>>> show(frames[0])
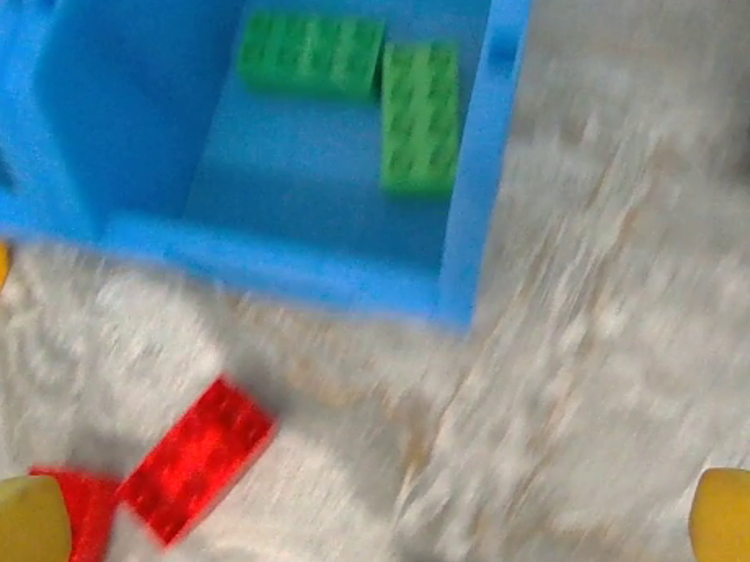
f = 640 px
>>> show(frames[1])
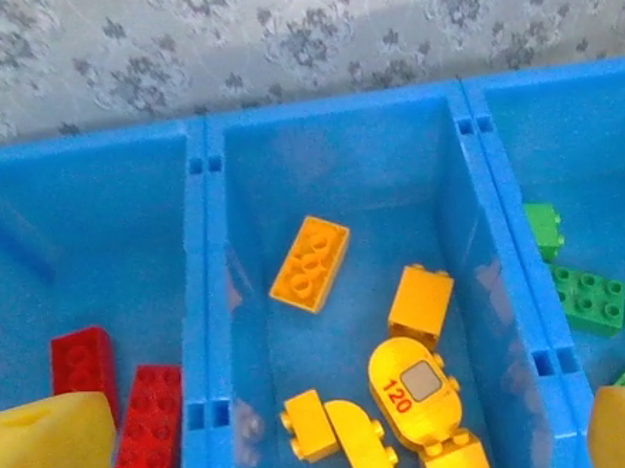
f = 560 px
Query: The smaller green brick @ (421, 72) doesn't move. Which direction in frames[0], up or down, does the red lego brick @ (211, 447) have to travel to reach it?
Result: Up.
